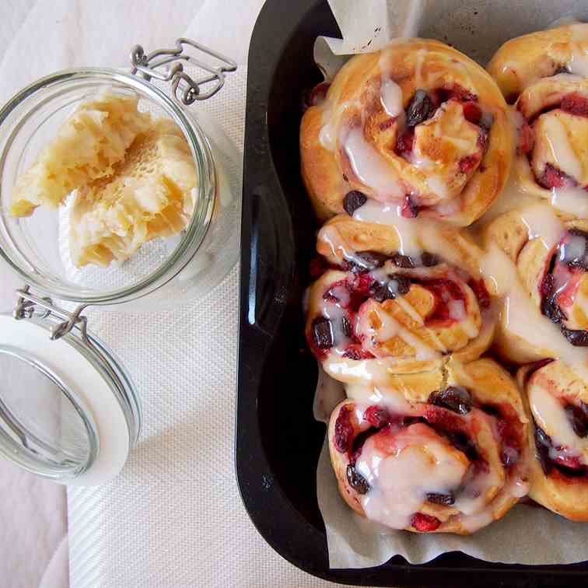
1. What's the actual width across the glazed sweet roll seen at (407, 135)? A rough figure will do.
The breadth of the glazed sweet roll seen at (407, 135) is about 88 millimeters.
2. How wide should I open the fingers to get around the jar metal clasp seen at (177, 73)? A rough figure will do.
The width of the jar metal clasp seen at (177, 73) is 29 millimeters.
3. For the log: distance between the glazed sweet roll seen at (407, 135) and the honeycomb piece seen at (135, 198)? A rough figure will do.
The Euclidean distance from the glazed sweet roll seen at (407, 135) to the honeycomb piece seen at (135, 198) measures 119 millimeters.
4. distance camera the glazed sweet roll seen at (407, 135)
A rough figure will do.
From where the picture was taken, the glazed sweet roll seen at (407, 135) is about 430 millimeters away.
